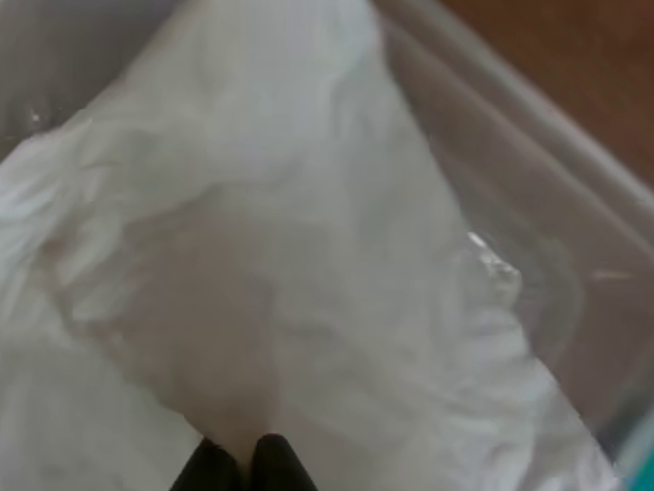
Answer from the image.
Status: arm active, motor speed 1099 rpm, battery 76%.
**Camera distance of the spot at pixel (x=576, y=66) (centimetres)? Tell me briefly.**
The depth is 29.8 centimeters.

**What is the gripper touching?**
A white, tissue-like sheet

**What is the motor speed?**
The motor speed is 1099 rpm.

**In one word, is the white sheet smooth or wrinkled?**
Wrinkled

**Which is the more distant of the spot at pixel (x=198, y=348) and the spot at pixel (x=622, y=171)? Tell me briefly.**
The spot at pixel (x=622, y=171) is further away.

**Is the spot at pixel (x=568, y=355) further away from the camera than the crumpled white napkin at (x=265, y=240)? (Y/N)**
Y

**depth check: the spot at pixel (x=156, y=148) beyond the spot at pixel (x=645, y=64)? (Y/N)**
N

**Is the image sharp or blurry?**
Blurry

